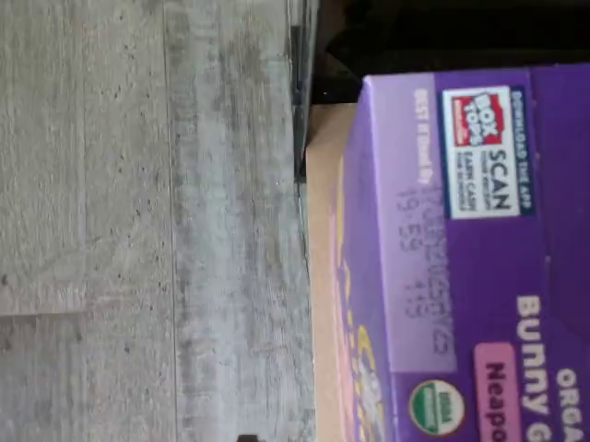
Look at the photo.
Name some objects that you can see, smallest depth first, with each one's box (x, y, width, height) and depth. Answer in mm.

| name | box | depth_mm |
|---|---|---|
| purple snack box | [333, 64, 257, 378] | 104 |
| brown cardboard box | [306, 104, 49, 338] | 312 |

